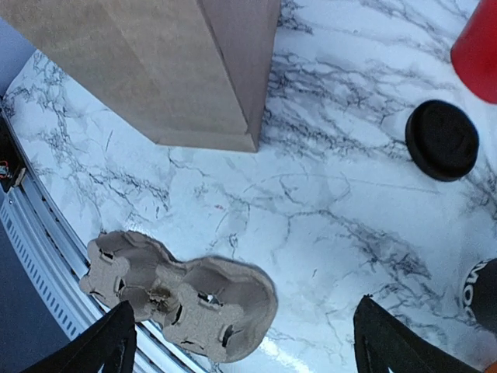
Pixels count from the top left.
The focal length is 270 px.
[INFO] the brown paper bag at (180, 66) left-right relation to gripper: left
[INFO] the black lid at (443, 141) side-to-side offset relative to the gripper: right: 19.7 centimeters
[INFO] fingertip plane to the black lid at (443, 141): 14.4 centimeters
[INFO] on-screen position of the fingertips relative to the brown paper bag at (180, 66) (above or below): below
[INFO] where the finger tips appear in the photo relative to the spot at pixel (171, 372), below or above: above
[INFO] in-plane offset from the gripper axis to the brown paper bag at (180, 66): left: 3.6 centimeters / up: 8.6 centimeters
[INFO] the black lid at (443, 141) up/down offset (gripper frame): up: 3.3 centimeters
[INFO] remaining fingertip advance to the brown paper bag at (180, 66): 9.4 centimeters
